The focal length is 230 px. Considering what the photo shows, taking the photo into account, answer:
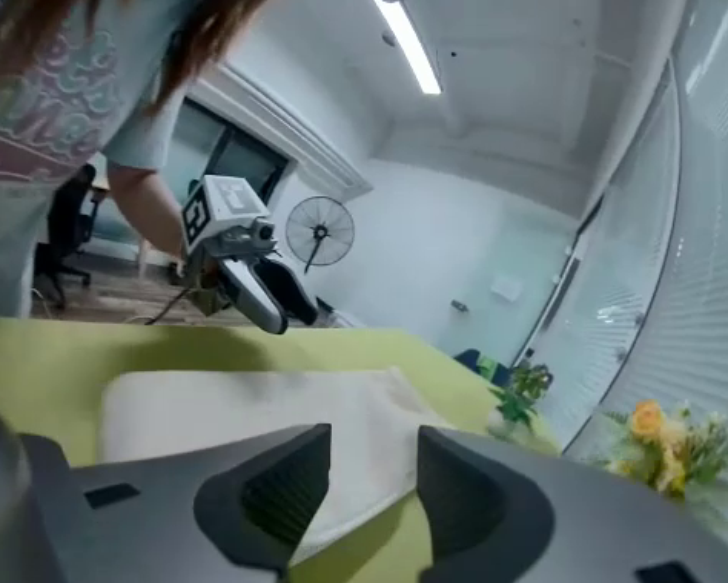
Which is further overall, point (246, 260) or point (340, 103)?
point (340, 103)

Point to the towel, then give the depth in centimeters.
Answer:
(243, 405), 17.6 centimeters

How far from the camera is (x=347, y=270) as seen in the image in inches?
115.41

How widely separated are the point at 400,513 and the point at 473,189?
2.852m

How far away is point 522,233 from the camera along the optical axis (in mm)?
2039

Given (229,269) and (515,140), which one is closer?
(229,269)

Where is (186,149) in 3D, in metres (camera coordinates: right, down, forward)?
(-1.620, -1.342, 1.697)

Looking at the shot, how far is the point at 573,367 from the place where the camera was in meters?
0.689

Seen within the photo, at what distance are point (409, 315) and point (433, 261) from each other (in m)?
0.636

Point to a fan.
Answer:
(320, 235)

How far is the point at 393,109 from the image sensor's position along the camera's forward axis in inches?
111.07

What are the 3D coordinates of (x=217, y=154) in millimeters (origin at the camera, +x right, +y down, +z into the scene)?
(-1425, -1371, 1924)

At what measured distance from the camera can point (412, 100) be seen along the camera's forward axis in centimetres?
267.4

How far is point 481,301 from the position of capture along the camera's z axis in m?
2.122

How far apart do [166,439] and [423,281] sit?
246.5cm

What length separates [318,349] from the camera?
1.079ft

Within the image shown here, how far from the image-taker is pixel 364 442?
0.678 ft

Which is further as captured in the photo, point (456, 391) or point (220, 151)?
point (220, 151)

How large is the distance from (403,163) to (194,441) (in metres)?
3.346
